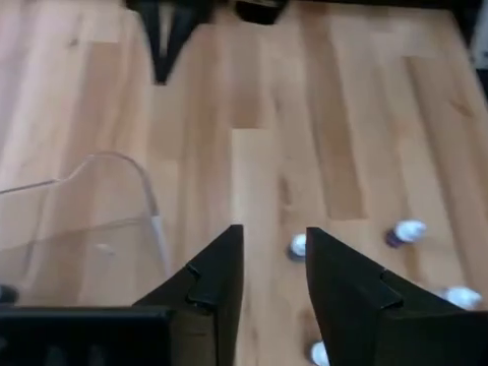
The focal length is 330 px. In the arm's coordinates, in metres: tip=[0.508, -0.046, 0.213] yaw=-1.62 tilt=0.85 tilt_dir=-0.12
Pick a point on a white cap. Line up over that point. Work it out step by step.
White cap: at (409, 228)
Going straight down, the gripper lands at: (244, 317)
Gap right in the image ≈ 0.142 m
Gap up in the image ≈ 0.069 m
Image right, in the arm's axes = (cos(yaw), sin(yaw)) = (cos(-1.62), sin(-1.62)) = (-0.049, -0.999)
Image up, in the arm's axes = (-sin(yaw), cos(yaw)) = (0.999, -0.049)
Move = gap right × image right + gap up × image up = 0.142 × (-0.049, -0.999) + 0.069 × (0.999, -0.049) = (0.062, -0.145) m
New position = tip + move = (0.508, -0.046) + (0.062, -0.145) = (0.570, -0.191) m
Distance to move = √(0.062² + (-0.145)²) = 0.158 m
Lined up to begin with (within 0.02 m)? 0.158 ≥ 0.02, so no
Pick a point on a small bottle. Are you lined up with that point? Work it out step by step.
Small bottle: at (296, 252)
Going straight down, the gripper lands at: (244, 317)
Gap right in the image ≈ 0.043 m
Gap up in the image ≈ 0.049 m
Image right, in the arm's axes = (cos(yaw), sin(yaw)) = (cos(-1.62), sin(-1.62)) = (-0.049, -0.999)
Image up, in the arm's axes = (-sin(yaw), cos(yaw)) = (0.999, -0.049)
Move = gap right × image right + gap up × image up = 0.043 × (-0.049, -0.999) + 0.049 × (0.999, -0.049) = (0.047, -0.045) m
New position = tip + move = (0.508, -0.046) + (0.047, -0.045) = (0.555, -0.091) m
Distance to move = √(0.047² + (-0.045)²) = 0.065 m
Lined up (within 0.02 m)? 0.065 ≥ 0.02, so no
